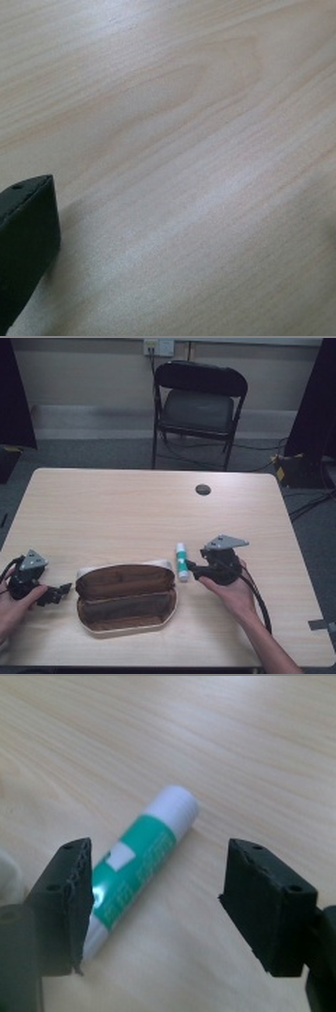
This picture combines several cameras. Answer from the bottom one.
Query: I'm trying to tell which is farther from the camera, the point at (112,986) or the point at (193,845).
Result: the point at (193,845)
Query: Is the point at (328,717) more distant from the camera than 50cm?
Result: no
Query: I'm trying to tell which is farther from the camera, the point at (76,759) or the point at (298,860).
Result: the point at (76,759)
